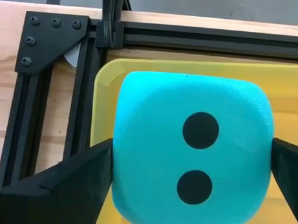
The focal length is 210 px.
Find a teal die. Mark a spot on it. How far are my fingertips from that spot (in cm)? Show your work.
Where the fingertips would meet: pixel (193, 145), depth ≈ 11.0 cm
Teal die: pixel (191, 146), depth ≈ 9.7 cm
Ahead = object depth − fingertip depth = 9.7 − 11.0 = -1.3 cm
Right of the fingertips ≈ -0.2 cm
Down from the fingertips ≈ -0.2 cm
Distance = √(ahead² + right² + down²) = √((-1.3)² + (-0.2)² + (-0.2)²) = 1.3 cm
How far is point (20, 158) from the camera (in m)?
0.184
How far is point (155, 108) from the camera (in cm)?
9.6
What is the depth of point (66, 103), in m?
0.207
